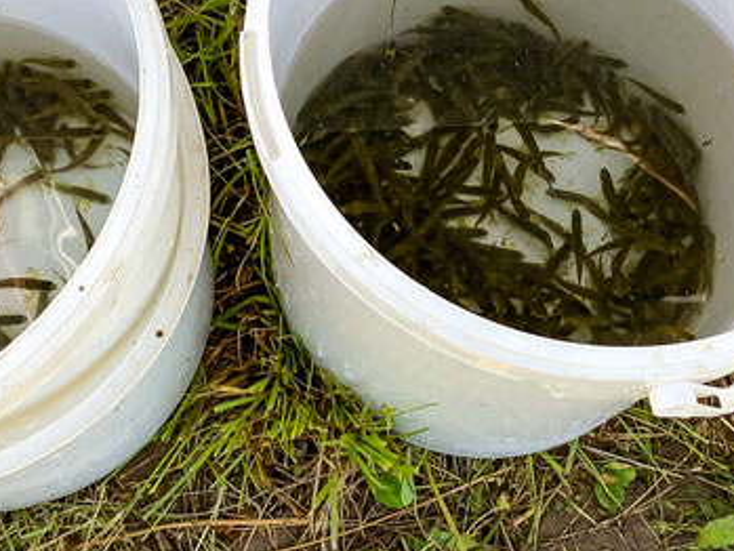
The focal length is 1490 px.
1. Estimate depth: the twig located at column 629, row 154.
810 mm
2. Estimate depth: point column 388, row 162.
800 mm
3. Estimate depth: point column 329, row 127.
793 mm
4. Estimate depth: point column 707, row 24.
762 mm
5. Estimate depth: point column 474, row 17.
825 mm
